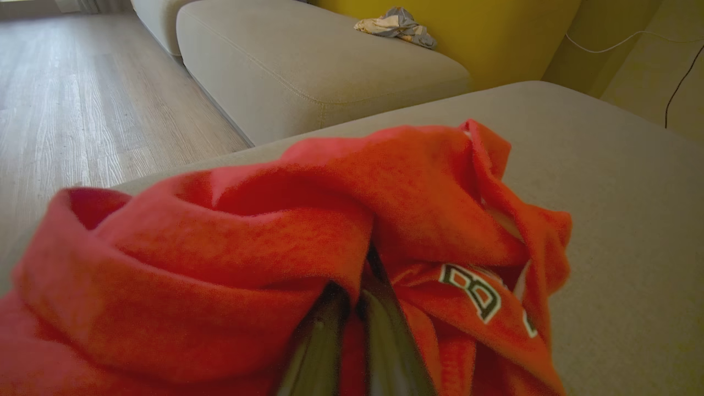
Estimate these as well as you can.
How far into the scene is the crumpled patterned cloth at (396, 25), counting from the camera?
0.747 m.
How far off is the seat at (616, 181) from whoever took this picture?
0.346 m.
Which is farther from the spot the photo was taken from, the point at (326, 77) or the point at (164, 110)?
The point at (164, 110).
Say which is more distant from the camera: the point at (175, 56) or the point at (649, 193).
The point at (175, 56).
